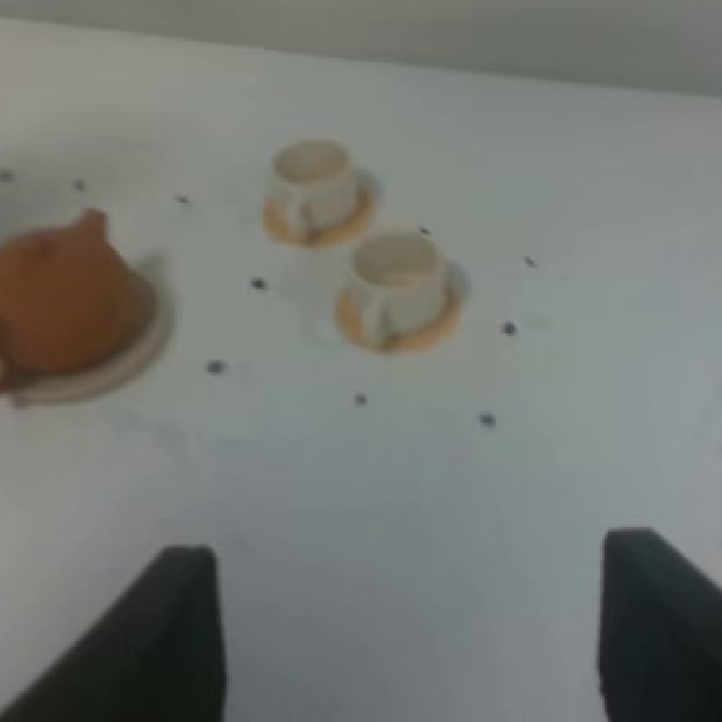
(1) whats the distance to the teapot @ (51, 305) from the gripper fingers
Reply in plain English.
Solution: It's 43.8cm.
